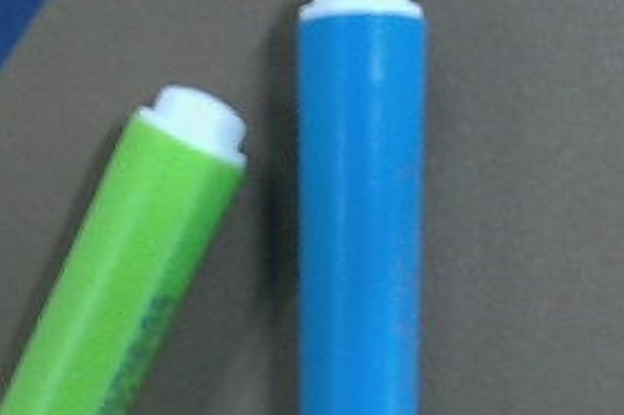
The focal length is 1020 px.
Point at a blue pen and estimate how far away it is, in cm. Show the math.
Location: (360, 25)
Edge pixels: (303, 406), (416, 406)
Size in pixels = 416 − 303 = 113 px
Actual size ≈ 1.4 cm
Depth = focal length × actual size ÷ size in pixels = 1020 × 1.4 ÷ 113 = 12.6 cm
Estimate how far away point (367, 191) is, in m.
0.124
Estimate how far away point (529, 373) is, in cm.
14.4
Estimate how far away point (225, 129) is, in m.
0.133
